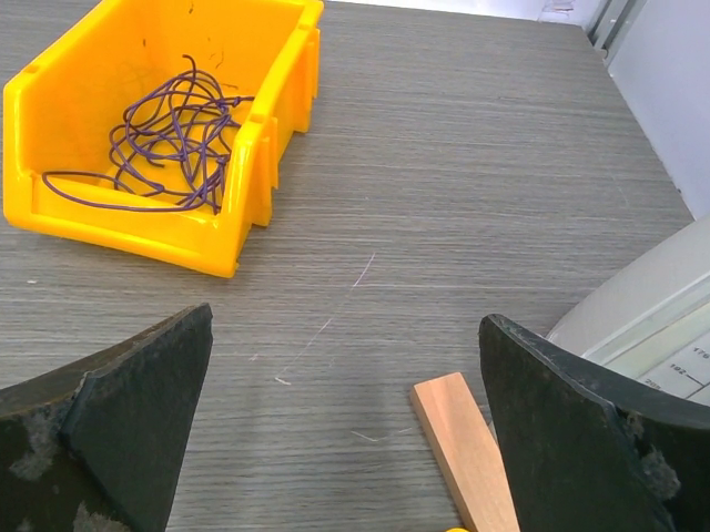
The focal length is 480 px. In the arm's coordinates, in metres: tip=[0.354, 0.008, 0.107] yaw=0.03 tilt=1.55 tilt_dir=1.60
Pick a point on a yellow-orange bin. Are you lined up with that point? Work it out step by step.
Yellow-orange bin: pixel (250, 39)
Spot straight below the gripper: (325, 428)
Gap right in the picture: about -0.062 m
Gap up in the picture: about 0.235 m
Picture right, in the arm's axes = (cos(yaw), sin(yaw)) = (cos(0.03), sin(0.03)) = (1.000, 0.030)
Picture up, in the arm's axes = (-sin(yaw), cos(yaw)) = (-0.030, 1.000)
Move = gap right * picture right + gap up * picture up = -0.062 * (1.000, 0.030) + 0.235 * (-0.030, 1.000) = (-0.069, 0.233) m
Goal = tip + move = (0.354, 0.008) + (-0.069, 0.233) = (0.285, 0.241) m
Length of the move = sqrt((-0.069)^2 + 0.233^2) = 0.243 m
Lined up (within 0.02 m)? 0.243 >= 0.02, so no
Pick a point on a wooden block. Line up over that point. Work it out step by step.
Wooden block: pixel (458, 435)
Spot straight below the gripper: (325, 428)
Gap right in the picture: about 0.059 m
Gap up in the picture: about -0.006 m
Picture right, in the arm's axes = (cos(yaw), sin(yaw)) = (cos(0.03), sin(0.03)) = (1.000, 0.030)
Picture up, in the arm's axes = (-sin(yaw), cos(yaw)) = (-0.030, 1.000)
Move = gap right * picture right + gap up * picture up = 0.059 * (1.000, 0.030) + (-0.006) * (-0.030, 1.000) = (0.059, -0.004) m
Goal = tip + move = (0.354, 0.008) + (0.059, -0.004) = (0.413, 0.004) m
Length of the move = sqrt(0.059^2 + (-0.004)^2) = 0.059 m
Already lined up (within 0.02 m)? 0.059 >= 0.02, so no
